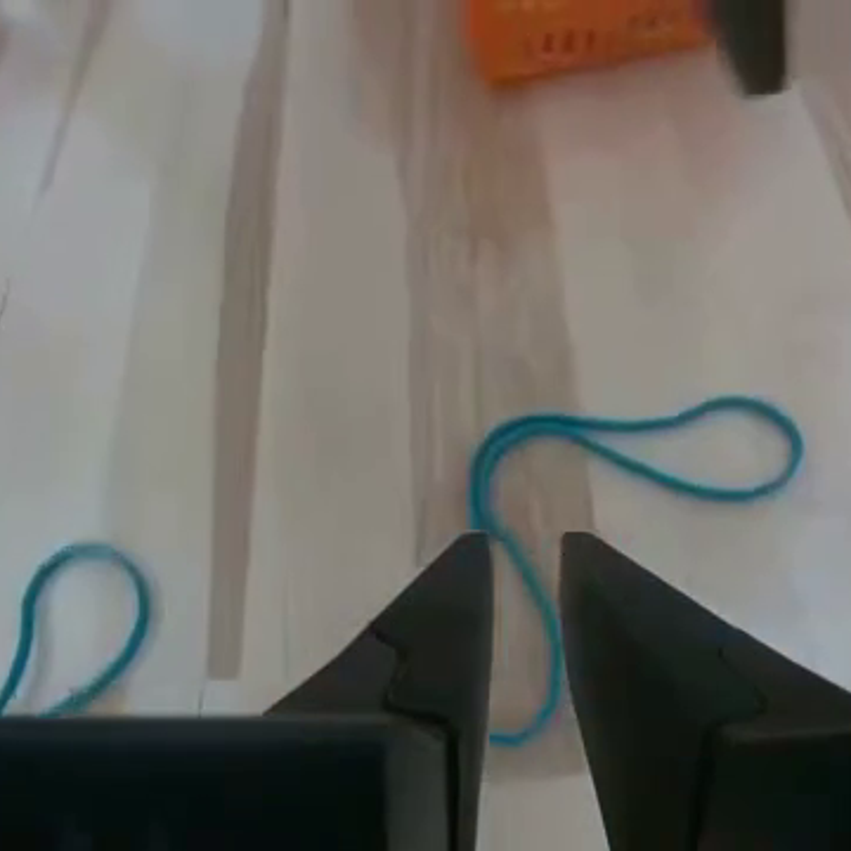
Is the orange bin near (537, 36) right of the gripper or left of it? right
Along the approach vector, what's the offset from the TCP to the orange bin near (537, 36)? 18 cm
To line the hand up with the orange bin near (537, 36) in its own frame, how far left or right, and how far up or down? 2 cm right, then 9 cm up
